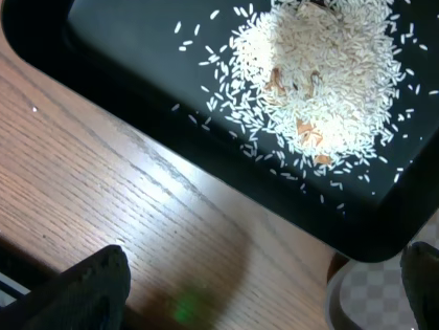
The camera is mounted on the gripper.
<question>Is the rice at (318,78) on the gripper's line, within 2 cm?
A. Yes
B. No</question>
<answer>B.</answer>
<question>please estimate depth for the black tray at (135,25)
A. 22 cm
B. 99 cm
C. 60 cm
D. 36 cm</question>
<answer>A.</answer>
<question>Estimate the sideways and vertical offset of the black tray at (135,25) from the gripper's line of sight.
A. right: 8 cm, up: 4 cm
B. left: 8 cm, up: 4 cm
C. right: 8 cm, down: 4 cm
D. left: 8 cm, down: 4 cm</question>
<answer>B.</answer>
<question>What distance along the pointing axis separates the jaws from the rice at (318,78)?
A. 14 cm
B. 21 cm</question>
<answer>A.</answer>
